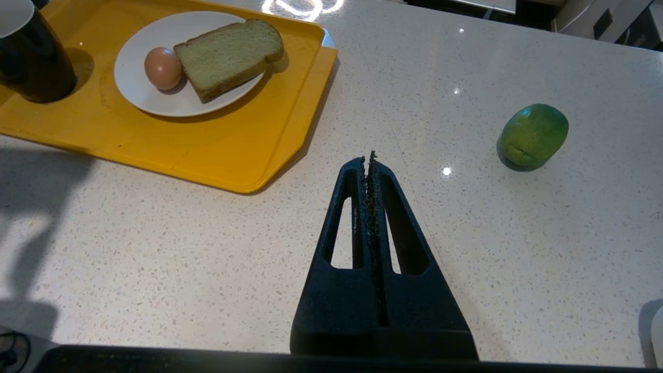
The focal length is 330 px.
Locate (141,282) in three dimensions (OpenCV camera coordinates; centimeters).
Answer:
(-18.0, 8.8, 30.8)

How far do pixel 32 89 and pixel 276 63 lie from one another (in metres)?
0.29

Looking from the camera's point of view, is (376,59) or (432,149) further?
(376,59)

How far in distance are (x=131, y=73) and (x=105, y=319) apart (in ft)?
0.99

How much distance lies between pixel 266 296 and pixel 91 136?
11.45 inches

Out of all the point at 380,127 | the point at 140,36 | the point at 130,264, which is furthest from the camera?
the point at 140,36

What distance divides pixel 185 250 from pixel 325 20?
0.40 meters

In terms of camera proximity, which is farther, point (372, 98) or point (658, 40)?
point (658, 40)

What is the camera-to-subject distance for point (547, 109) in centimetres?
33.8

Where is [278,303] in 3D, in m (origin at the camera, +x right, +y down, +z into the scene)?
(-0.050, 0.105, 0.302)

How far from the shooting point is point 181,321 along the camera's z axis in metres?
0.29

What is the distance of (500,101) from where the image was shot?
437 mm

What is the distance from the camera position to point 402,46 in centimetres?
48.6

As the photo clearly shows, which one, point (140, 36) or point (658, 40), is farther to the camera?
point (658, 40)

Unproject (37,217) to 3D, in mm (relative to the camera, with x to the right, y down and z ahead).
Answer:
(-308, 29, 339)

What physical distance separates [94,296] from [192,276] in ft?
0.29

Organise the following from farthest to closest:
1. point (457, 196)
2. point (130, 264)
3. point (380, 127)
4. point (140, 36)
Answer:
1. point (140, 36)
2. point (380, 127)
3. point (457, 196)
4. point (130, 264)

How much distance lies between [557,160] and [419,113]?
17.5 centimetres

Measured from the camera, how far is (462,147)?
15.54 inches

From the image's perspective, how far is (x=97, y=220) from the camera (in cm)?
33.7

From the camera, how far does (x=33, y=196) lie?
351 mm

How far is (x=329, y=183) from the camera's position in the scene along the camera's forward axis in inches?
14.30

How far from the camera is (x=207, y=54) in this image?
0.42 metres
